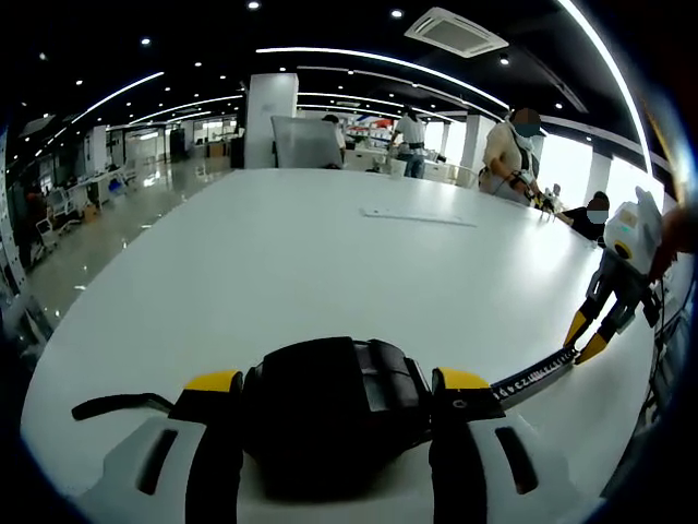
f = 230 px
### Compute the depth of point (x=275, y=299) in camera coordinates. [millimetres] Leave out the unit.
229

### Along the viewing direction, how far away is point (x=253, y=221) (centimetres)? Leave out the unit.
39.8

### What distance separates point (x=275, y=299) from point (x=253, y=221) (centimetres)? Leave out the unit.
22.7

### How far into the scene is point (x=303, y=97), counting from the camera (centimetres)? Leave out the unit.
481.8

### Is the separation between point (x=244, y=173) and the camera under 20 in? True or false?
False

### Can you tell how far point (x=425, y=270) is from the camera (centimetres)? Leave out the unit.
30.8

